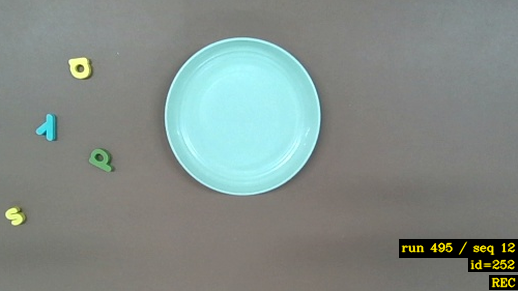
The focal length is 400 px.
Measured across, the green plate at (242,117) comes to 8 inches.
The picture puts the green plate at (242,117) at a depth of 21 inches.
